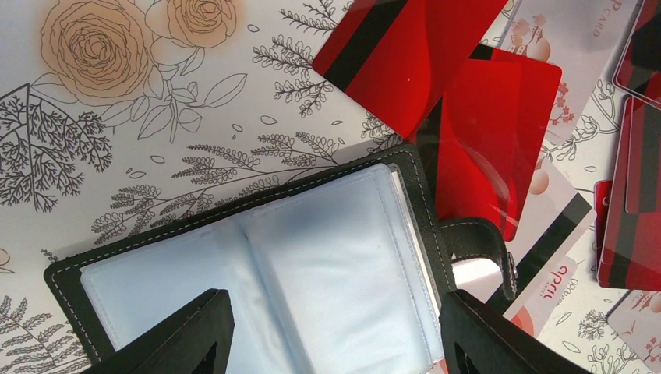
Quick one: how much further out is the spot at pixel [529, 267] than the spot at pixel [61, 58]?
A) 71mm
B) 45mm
B
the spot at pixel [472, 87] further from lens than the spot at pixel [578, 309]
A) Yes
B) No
B
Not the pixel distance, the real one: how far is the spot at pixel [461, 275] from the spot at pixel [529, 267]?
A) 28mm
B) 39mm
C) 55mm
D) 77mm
B
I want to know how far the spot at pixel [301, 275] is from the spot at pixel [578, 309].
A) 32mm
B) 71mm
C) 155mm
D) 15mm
C
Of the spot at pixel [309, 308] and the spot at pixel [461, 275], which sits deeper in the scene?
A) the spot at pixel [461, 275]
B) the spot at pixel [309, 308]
A
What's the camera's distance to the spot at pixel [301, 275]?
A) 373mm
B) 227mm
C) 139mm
C
